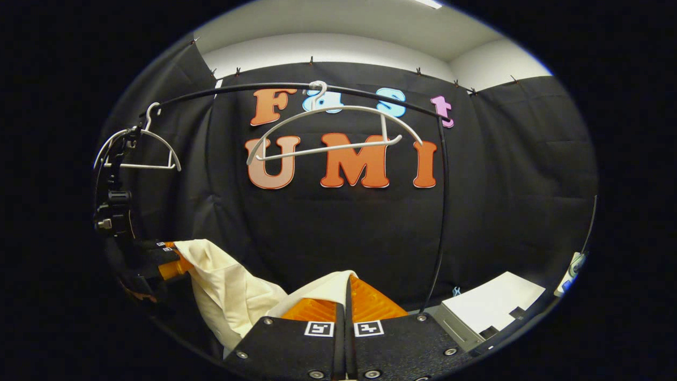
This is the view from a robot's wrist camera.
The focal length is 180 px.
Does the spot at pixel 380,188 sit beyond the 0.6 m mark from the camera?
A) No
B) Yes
B
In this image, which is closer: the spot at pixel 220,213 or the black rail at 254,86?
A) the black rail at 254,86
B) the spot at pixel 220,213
A
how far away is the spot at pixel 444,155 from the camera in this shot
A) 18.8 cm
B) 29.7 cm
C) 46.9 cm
C
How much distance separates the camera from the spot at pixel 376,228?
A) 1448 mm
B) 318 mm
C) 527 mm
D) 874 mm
D
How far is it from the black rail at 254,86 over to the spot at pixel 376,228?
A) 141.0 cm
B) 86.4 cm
B
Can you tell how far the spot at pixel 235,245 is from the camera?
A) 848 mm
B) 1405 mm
A
